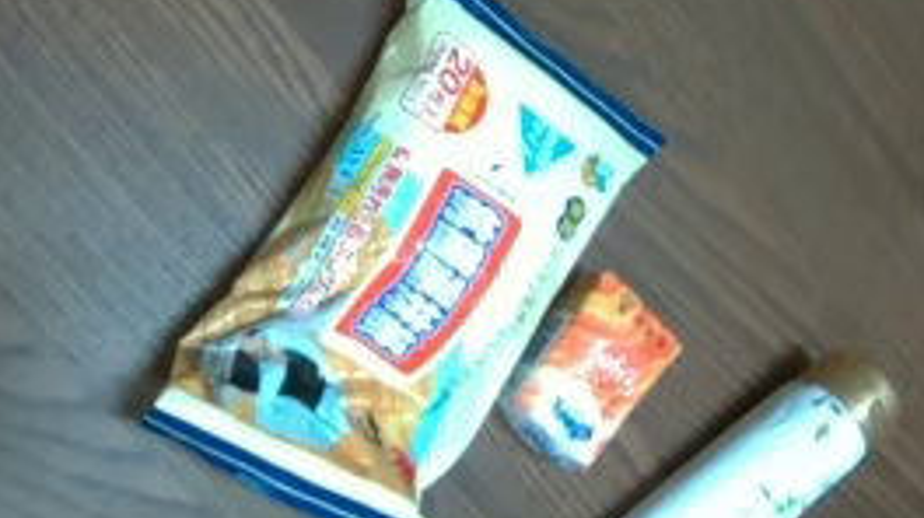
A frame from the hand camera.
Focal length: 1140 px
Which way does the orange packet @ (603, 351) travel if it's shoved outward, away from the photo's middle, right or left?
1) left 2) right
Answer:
2) right
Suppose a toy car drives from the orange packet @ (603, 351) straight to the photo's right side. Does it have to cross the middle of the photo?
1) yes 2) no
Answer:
2) no
